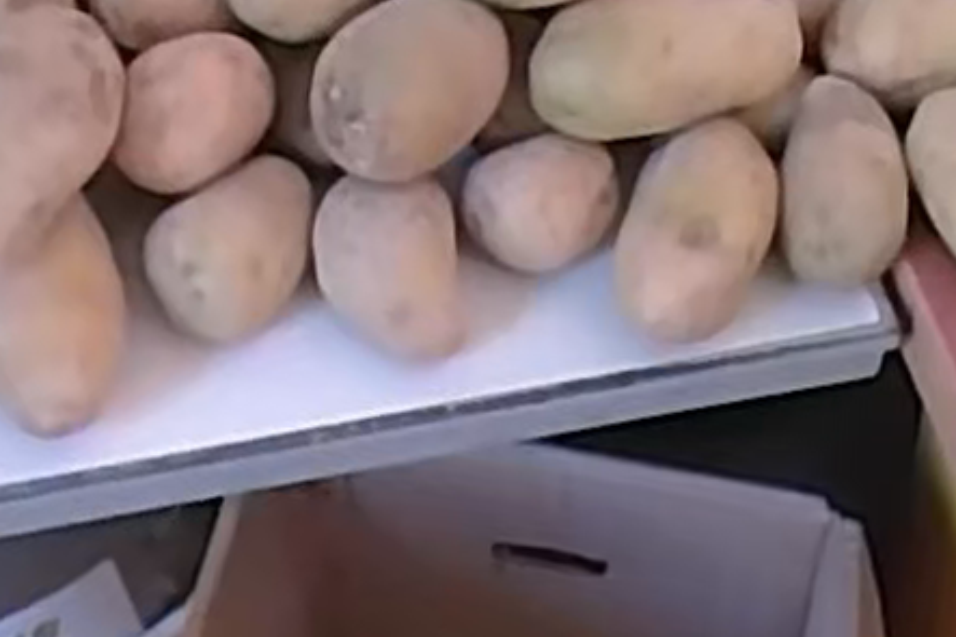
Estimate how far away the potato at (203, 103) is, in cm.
55.8
